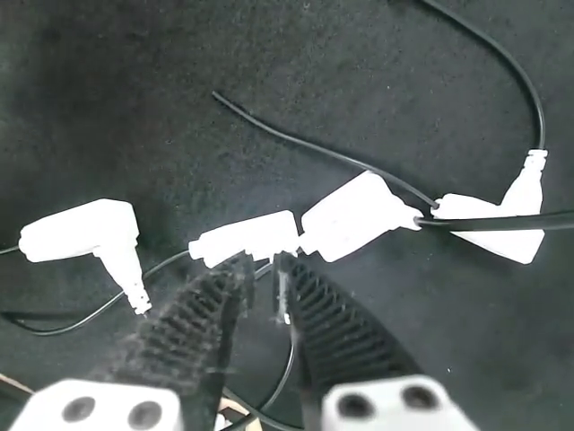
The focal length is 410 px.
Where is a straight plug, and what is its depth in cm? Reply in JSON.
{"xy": [243, 238], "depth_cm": 20.7}
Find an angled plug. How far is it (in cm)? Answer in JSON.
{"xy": [82, 233], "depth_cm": 19.7}
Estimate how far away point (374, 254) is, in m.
0.24
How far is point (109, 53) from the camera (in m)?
0.21
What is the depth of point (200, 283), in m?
0.12
